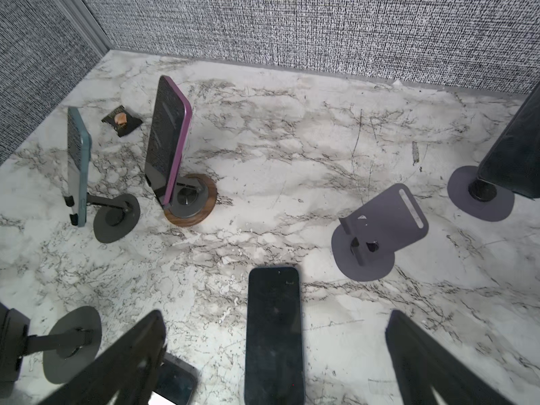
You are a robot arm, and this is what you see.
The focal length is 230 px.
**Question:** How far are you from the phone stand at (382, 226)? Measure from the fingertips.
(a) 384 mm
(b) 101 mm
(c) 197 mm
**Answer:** (c) 197 mm

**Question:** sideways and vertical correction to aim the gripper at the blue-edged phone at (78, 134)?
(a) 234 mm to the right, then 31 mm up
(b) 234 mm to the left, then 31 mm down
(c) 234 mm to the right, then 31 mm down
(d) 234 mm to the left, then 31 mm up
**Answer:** (d) 234 mm to the left, then 31 mm up

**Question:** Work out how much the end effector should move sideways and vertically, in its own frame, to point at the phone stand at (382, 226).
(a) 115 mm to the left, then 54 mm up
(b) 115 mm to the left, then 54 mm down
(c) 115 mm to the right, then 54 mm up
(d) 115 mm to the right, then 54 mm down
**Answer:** (d) 115 mm to the right, then 54 mm down

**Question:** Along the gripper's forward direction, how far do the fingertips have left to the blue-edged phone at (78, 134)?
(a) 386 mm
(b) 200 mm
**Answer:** (b) 200 mm

